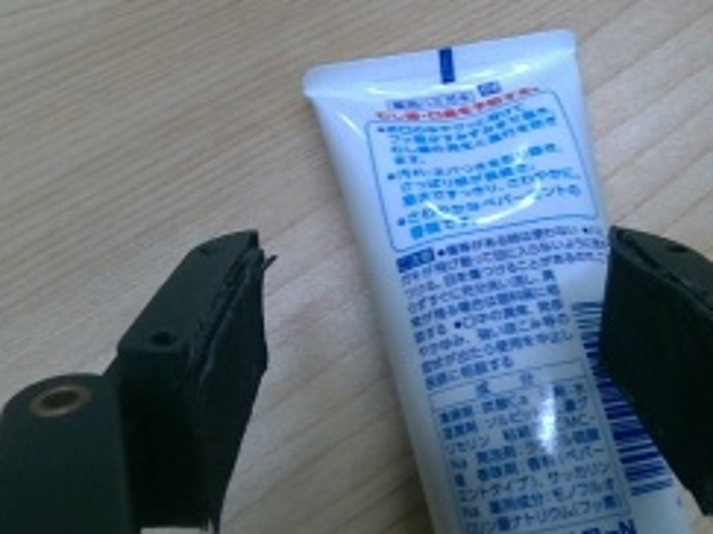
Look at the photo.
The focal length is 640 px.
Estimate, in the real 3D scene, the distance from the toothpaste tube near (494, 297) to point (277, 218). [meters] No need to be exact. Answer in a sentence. The distance from the toothpaste tube near (494, 297) to point (277, 218) is 0.06 meters.
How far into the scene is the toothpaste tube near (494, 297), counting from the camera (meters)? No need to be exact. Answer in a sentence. The distance from the camera to the toothpaste tube near (494, 297) is 0.11 meters.
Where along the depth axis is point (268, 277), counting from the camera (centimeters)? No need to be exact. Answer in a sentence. Point (268, 277) lies at roughly 14 centimeters from the camera.
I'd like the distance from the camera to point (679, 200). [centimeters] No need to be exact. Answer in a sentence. The z-distance from the camera to point (679, 200) is 14 centimeters.
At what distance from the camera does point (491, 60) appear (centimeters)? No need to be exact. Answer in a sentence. Looking through the camera, point (491, 60) is about 14 centimeters away.
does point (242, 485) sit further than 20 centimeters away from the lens no
